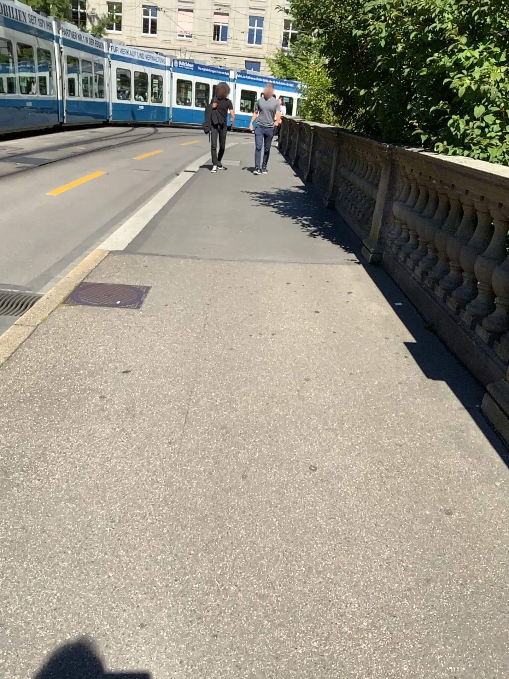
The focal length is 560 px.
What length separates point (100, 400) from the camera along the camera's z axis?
2643mm

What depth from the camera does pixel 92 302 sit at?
12.6 feet

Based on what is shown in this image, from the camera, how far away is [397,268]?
15.4 feet

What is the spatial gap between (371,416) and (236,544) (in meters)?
1.07

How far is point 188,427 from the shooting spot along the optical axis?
8.17ft

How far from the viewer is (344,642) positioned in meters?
1.52

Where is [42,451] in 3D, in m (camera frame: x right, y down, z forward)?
(-0.85, 0.45, 2.25)

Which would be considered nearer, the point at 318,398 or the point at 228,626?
the point at 228,626

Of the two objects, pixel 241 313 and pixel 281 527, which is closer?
pixel 281 527

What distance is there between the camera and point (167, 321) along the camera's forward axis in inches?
142

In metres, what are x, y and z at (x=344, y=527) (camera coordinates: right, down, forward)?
(0.31, 0.65, 1.94)

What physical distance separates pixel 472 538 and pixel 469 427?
776 millimetres

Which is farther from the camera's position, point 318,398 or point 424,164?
point 424,164

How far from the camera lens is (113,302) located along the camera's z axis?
384cm

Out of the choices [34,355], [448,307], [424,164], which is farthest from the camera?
[424,164]

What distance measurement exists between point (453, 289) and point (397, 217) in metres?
1.40

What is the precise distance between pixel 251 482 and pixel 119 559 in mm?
586

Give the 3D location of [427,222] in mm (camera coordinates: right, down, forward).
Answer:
(1281, -858, 4227)

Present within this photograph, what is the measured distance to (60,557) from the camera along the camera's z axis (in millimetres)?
1745

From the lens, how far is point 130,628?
152 cm

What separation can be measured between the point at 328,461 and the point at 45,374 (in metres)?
1.50

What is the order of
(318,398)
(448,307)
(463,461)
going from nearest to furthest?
(463,461) < (318,398) < (448,307)

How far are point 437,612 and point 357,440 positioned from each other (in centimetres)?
91
